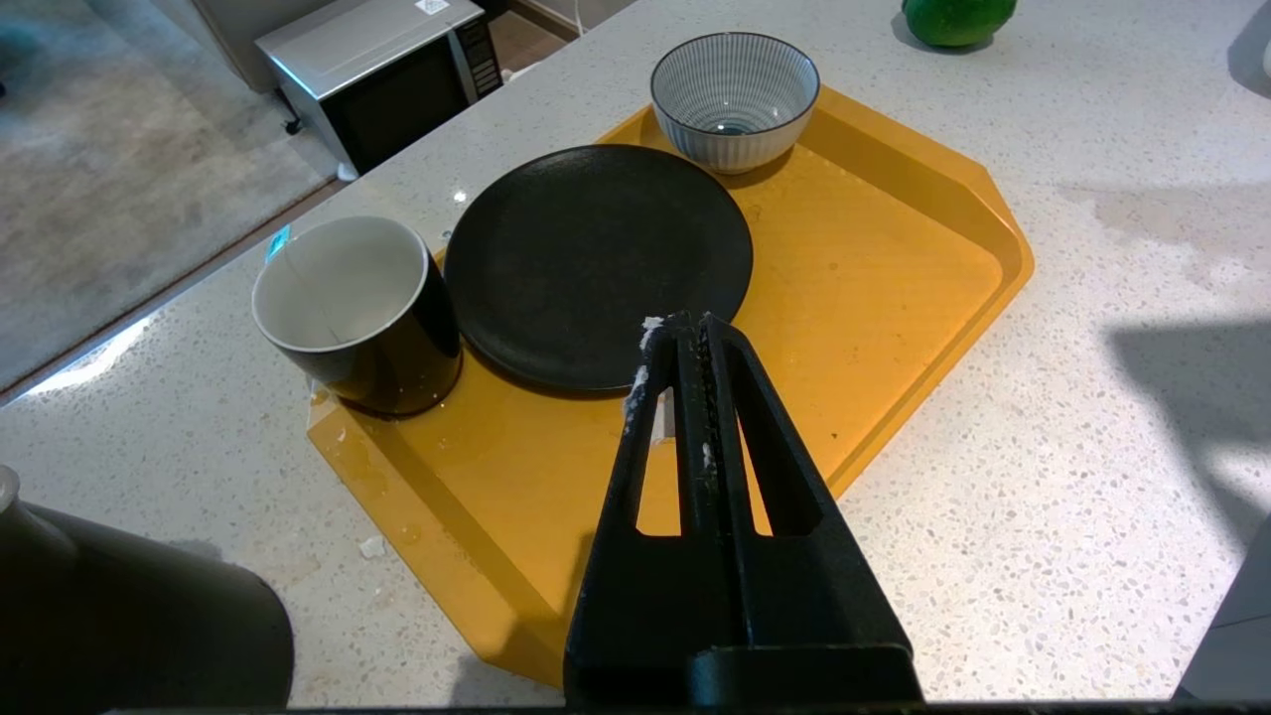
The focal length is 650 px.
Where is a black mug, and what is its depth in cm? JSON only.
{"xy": [357, 313], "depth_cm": 37.6}
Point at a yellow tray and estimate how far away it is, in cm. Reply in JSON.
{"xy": [894, 289], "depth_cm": 41.3}
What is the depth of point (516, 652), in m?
0.29
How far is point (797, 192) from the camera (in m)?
0.46
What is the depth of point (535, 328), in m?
0.40
